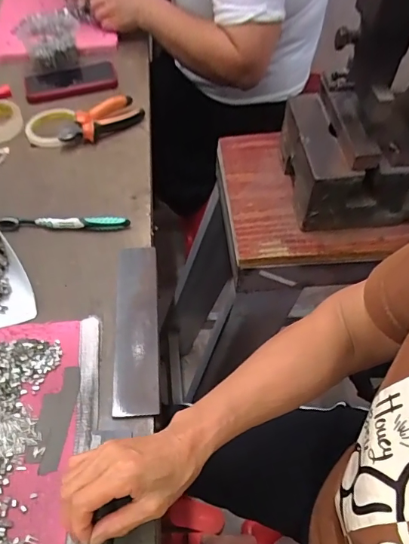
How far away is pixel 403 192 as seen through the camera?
659 mm

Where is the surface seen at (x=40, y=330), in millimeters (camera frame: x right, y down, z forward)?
(-191, 71, 474)

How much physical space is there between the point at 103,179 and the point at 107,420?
1.327 ft

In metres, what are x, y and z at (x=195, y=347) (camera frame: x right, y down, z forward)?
(-0.035, 0.251, 1.312)

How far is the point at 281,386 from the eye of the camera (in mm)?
393

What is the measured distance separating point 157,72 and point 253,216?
1.883 feet

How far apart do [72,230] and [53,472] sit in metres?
0.358

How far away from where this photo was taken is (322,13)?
1157 millimetres

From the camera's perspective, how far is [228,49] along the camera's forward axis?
1.023m

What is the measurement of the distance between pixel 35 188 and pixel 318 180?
40.6cm

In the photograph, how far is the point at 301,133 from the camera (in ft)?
2.292

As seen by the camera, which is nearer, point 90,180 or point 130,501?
point 130,501

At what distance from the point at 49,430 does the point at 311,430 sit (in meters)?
0.364

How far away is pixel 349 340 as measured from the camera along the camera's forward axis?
1.381 ft

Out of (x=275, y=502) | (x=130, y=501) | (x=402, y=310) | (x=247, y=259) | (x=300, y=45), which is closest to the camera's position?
(x=130, y=501)

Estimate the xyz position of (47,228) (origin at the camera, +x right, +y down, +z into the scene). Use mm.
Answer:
(-222, -48, 617)

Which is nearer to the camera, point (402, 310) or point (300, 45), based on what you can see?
point (402, 310)

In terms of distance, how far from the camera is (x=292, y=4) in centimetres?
103.8

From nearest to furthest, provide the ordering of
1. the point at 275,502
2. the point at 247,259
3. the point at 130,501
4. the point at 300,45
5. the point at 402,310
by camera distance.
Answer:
the point at 130,501
the point at 402,310
the point at 275,502
the point at 247,259
the point at 300,45

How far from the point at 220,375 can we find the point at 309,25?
2.539ft

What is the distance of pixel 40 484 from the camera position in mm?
340

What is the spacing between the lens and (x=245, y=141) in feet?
2.784

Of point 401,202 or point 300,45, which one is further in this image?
point 300,45
